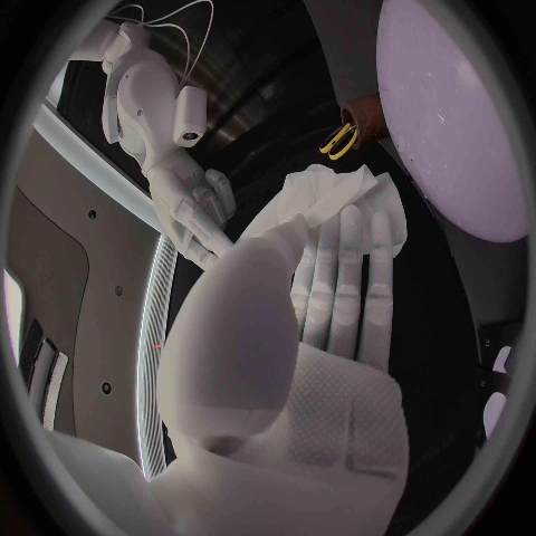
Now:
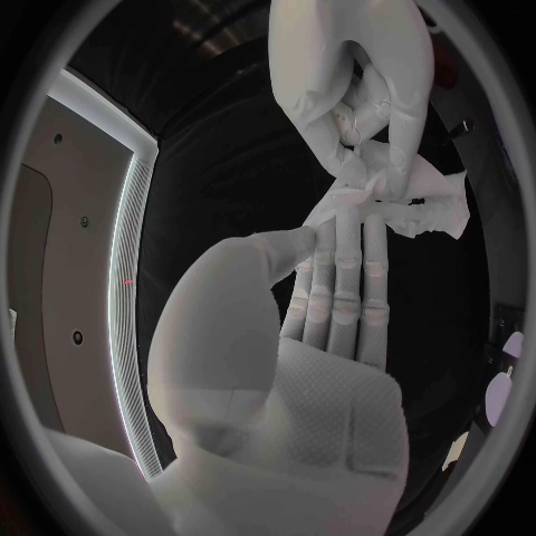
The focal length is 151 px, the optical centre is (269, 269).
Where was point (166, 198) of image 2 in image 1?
[191, 275]
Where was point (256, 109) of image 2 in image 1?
[259, 195]
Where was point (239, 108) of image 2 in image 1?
[245, 195]
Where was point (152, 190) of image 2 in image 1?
[178, 266]
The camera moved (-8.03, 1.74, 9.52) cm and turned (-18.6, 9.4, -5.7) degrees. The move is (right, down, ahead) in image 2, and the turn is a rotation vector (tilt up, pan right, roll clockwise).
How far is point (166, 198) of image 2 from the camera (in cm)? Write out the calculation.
Same point in image 1: (191, 275)
Lens distortion: too large to triangulate
Depth by eye: about 85.3 cm
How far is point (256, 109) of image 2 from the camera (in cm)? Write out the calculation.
Same point in image 1: (259, 195)
Lens distortion: too large to triangulate
Depth by eye: about 63.5 cm
